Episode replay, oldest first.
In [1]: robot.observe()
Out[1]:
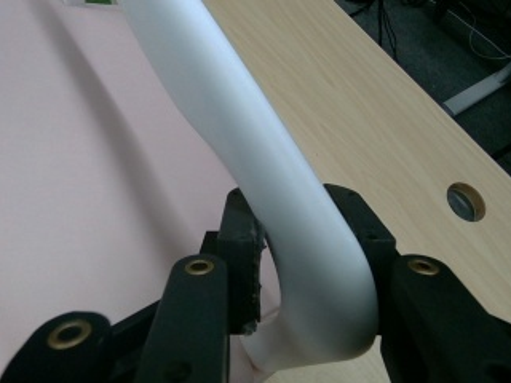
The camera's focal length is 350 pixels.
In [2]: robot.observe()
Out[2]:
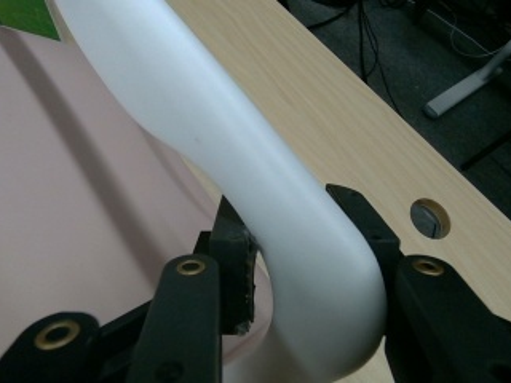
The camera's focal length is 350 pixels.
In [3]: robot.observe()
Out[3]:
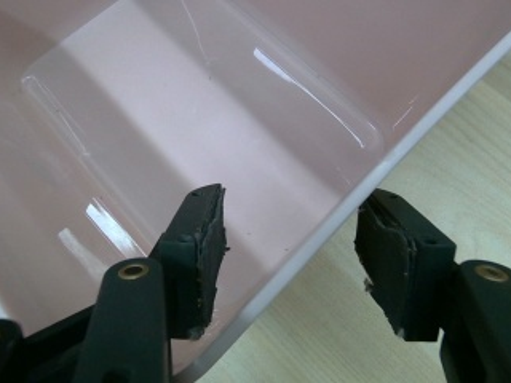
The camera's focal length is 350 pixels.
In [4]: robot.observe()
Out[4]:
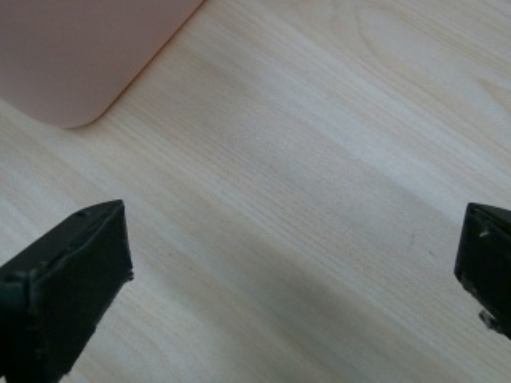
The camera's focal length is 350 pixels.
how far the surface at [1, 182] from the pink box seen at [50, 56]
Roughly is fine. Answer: Roughly 7 centimetres.
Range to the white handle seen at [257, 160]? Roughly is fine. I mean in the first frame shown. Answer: Somewhere near 8 centimetres.
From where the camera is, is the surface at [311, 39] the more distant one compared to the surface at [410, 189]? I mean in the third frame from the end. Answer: yes
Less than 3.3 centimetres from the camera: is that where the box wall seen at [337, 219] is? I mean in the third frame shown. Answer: no
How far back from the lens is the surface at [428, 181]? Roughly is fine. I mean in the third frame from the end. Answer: The depth is 41 centimetres.
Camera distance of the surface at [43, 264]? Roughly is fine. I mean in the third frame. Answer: Roughly 19 centimetres.
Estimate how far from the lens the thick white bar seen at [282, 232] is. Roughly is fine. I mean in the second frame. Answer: Looks like 8 centimetres.
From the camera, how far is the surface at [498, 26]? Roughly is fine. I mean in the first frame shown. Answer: That's 166 centimetres.
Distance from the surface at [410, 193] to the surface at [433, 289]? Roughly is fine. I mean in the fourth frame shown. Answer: Close to 4 centimetres.
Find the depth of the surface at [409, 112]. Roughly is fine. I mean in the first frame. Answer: 44 centimetres from the camera.
